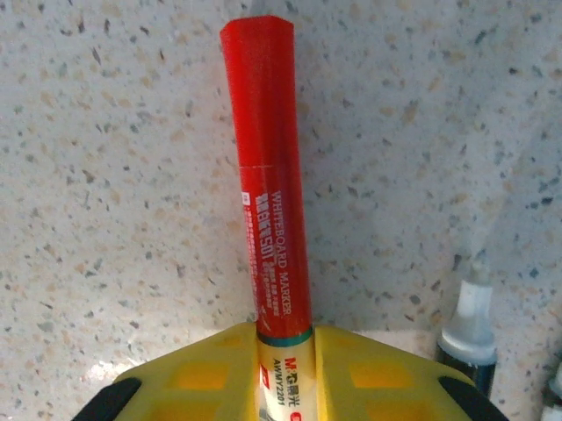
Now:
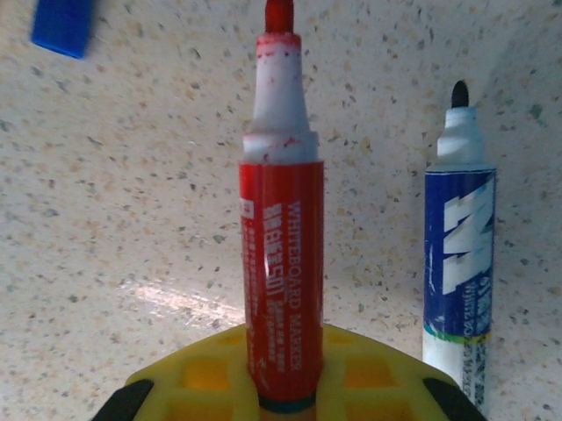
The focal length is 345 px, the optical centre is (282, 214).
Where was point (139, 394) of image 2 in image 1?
on the gripper
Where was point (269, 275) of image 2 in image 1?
moved
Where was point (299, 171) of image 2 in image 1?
moved
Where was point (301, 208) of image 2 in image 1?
moved
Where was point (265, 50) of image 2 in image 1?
moved
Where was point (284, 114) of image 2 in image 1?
moved
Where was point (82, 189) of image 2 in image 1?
out of view
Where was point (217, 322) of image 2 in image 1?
out of view
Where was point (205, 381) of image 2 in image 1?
on the gripper
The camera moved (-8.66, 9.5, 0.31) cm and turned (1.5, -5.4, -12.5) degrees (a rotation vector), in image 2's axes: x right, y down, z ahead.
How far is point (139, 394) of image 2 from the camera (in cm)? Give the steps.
Same point in image 1: it moves with the camera, so can't triangulate
Depth ≈ 5.9 cm
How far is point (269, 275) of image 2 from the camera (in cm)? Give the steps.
Same point in image 1: it moved, so can't triangulate
Depth ≈ 5.8 cm
